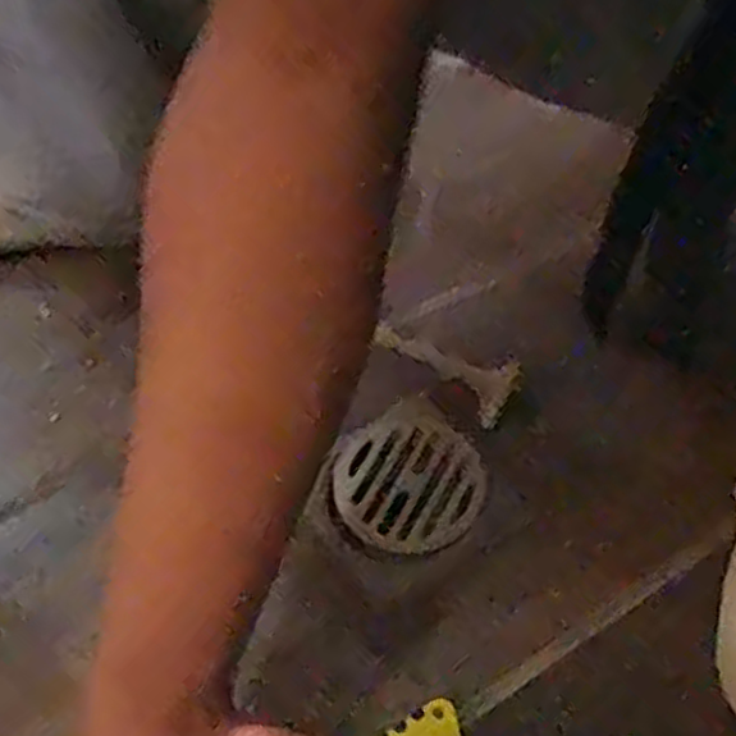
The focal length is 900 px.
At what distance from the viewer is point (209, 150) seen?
11.82 inches

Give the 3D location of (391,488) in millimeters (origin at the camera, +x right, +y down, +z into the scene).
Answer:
(14, 70, 510)

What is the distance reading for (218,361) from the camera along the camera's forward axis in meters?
0.321

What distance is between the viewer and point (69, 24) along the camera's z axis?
0.384 meters

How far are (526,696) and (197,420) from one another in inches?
9.11

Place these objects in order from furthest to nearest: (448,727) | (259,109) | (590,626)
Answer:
(590,626), (448,727), (259,109)

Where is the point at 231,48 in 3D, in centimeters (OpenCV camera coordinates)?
(-4.1, -9.5, 28.8)

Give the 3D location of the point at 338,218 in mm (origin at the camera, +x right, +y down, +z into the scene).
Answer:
(-10, -50, 319)

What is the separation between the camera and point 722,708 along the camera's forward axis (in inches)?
16.42

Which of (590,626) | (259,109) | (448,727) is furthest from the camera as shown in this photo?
(590,626)

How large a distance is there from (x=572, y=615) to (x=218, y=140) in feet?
0.986

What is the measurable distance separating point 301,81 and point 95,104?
0.148 meters

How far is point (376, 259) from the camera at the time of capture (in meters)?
0.328

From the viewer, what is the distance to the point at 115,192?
43.8 centimetres

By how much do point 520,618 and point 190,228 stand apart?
275 mm

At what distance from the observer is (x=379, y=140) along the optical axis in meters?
0.314

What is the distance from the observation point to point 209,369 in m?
0.320

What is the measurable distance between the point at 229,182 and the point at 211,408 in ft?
0.252

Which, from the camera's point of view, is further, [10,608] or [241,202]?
[10,608]

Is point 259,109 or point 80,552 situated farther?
point 80,552

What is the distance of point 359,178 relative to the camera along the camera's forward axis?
316mm

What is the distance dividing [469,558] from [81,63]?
0.299 meters
